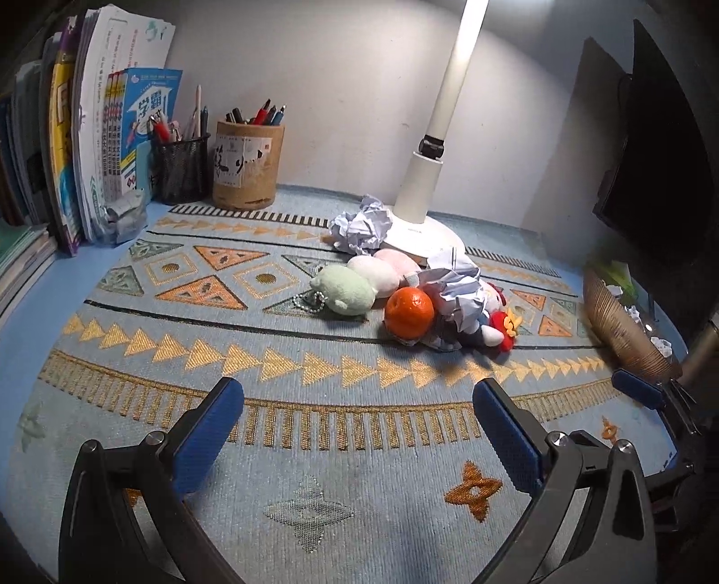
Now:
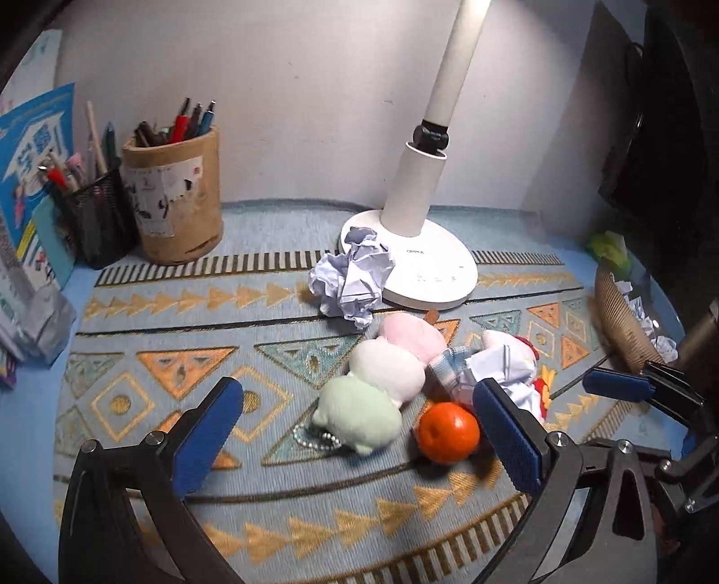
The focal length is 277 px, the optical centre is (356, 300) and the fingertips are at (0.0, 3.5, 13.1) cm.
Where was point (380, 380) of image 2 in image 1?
[364, 272]
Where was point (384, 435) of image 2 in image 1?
[357, 295]
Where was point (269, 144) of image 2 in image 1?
[317, 147]
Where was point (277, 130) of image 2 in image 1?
[324, 138]
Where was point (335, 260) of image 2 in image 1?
[350, 215]
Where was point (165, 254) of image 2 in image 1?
[230, 200]
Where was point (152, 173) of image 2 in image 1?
[237, 140]
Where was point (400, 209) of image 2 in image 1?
[406, 201]
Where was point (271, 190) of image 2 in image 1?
[314, 181]
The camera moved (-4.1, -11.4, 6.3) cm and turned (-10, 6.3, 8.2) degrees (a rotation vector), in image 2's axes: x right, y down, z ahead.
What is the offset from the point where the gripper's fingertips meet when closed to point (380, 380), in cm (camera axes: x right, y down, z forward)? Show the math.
Match in image 1: (364, 272)
Lens distortion: small
Corrected for the turn = (364, 272) rotated by (10, -6.3, -8.2) degrees = (325, 223)
Shift in y = 223 - 380 = -157 px
Pixels from centre = 223 - 300 = -77 px
Depth = (focal length * move down - pixels from centre * move ahead) / shift = (277 * (-11.4) - (-77) * 6.3) / (-157) = (-3157.8 - (-485.1)) / (-157) = -2672.7 / (-157) = 17.0 cm
Right of the camera: about 1.6 cm
Down from the camera: about 5.1 cm
From the fingertips = (right, down, depth) - fingertips = (1.6, 5.1, 17.0) - (0.0, 3.5, 13.1) = (1.6, 1.6, 3.9) cm
Would the fingertips close on that exact spot? no
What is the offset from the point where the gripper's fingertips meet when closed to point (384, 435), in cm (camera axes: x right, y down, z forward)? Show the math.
Match in image 1: (357, 295)
Lens distortion: small
Corrected for the turn = (357, 295) rotated by (10, -6.3, -8.2) degrees = (322, 248)
Shift in y = 248 - 435 = -187 px
Pixels from centre = 248 - 300 = -52 px
Depth = (focal length * move down - pixels from centre * move ahead) / shift = (277 * (-11.4) - (-52) * 6.3) / (-187) = (-3157.8 - (-327.6)) / (-187) = -2830.2 / (-187) = 15.1 cm
Right of the camera: about 1.7 cm
Down from the camera: about 8.1 cm
From the fingertips = (right, down, depth) - fingertips = (1.7, 8.1, 15.1) - (0.0, 3.5, 13.1) = (1.7, 4.6, 2.0) cm
Would the fingertips close on that exact spot? no
